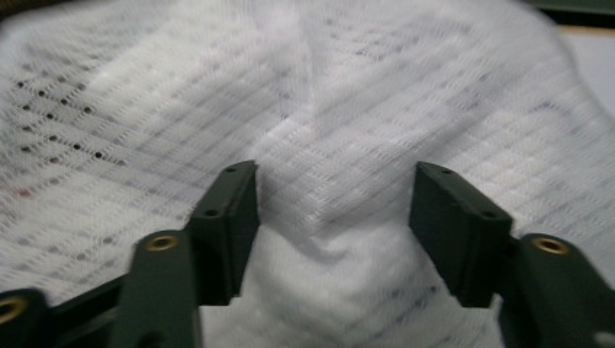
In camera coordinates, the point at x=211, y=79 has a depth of fourteen centimetres.
